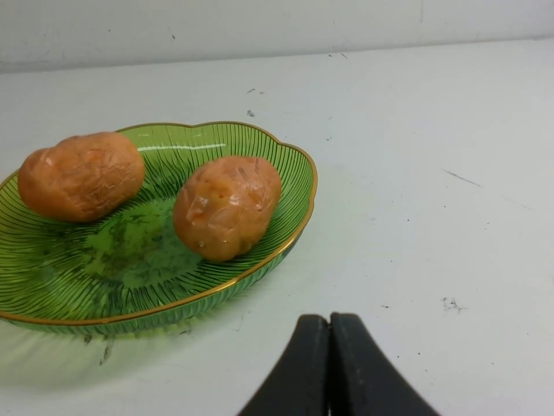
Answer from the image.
(1) depth of point (149, 390)
Solution: 295 millimeters
(2) How far from point (511, 179) is the green plate at (18, 271)?
Solution: 376 millimeters
(3) Looking at this photo, is point (511, 179) or point (19, 370) farther from where the picture was taken?
Solution: point (511, 179)
(4) Which is farther away in this picture, point (399, 223) or point (309, 63)?
Solution: point (309, 63)
(5) Looking at this photo, what's the depth of the green plate at (18, 271)?
Solution: 355 millimeters
(6) Find the depth of point (145, 244).
Solution: 387 millimeters
